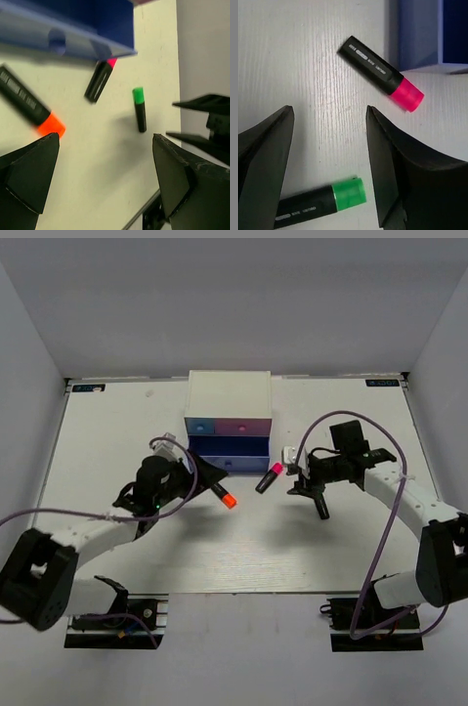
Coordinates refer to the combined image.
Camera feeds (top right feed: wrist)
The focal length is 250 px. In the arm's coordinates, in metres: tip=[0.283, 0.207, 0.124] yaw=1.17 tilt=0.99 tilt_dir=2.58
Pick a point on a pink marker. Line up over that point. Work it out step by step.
Pink marker: pixel (380, 74)
Spot straight below the gripper: (307, 110)
Offset right in the picture ≈ 0.074 m
Offset up in the picture ≈ 0.038 m
Picture right, in the arm's axes = (cos(yaw), sin(yaw)) = (cos(1.17), sin(1.17)) = (0.390, 0.921)
Picture up, in the arm's axes = (-sin(yaw), cos(yaw)) = (-0.921, 0.390)
Move = offset right × picture right + offset up × picture up = 0.074 × (0.390, 0.921) + 0.038 × (-0.921, 0.390) = (-0.006, 0.083) m
Target = tip + move = (0.283, 0.207) + (-0.006, 0.083) = (0.277, 0.290) m
Distance to move = √((-0.006)² + 0.083²) = 0.083 m
Lined up already (within 0.02 m)? 0.083 ≥ 0.02, so no
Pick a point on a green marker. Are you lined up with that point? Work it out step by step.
Green marker: pixel (319, 198)
Spot straight below the gripper: (307, 110)
Offset right in the picture ≈ 0.013 m
Offset up in the picture ≈ -0.086 m
Picture right, in the arm's axes = (cos(yaw), sin(yaw)) = (cos(1.17), sin(1.17)) = (0.390, 0.921)
Picture up, in the arm's axes = (-sin(yaw), cos(yaw)) = (-0.921, 0.390)
Move = offset right × picture right + offset up × picture up = 0.013 × (0.390, 0.921) + (-0.086) × (-0.921, 0.390) = (0.084, -0.022) m
Target = tip + move = (0.283, 0.207) + (0.084, -0.022) = (0.367, 0.185) m
Distance to move = √(0.084² + (-0.022)²) = 0.087 m
Lined up (within 0.02 m)? 0.087 ≥ 0.02, so no
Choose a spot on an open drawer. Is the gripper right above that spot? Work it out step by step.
Open drawer: pixel (453, 0)
Spot straight below the gripper: (307, 110)
Offset right in the picture ≈ 0.174 m
Offset up in the picture ≈ 0.135 m
Picture right, in the arm's axes = (cos(yaw), sin(yaw)) = (cos(1.17), sin(1.17)) = (0.390, 0.921)
Picture up, in the arm's axes = (-sin(yaw), cos(yaw)) = (-0.921, 0.390)
Move = offset right × picture right + offset up × picture up = 0.174 × (0.390, 0.921) + 0.135 × (-0.921, 0.390) = (-0.056, 0.213) m
Target = tip + move = (0.283, 0.207) + (-0.056, 0.213) = (0.227, 0.420) m
Distance to move = √((-0.056)² + 0.213²) = 0.220 m
Lined up (within 0.02 m)? 0.220 ≥ 0.02, so no
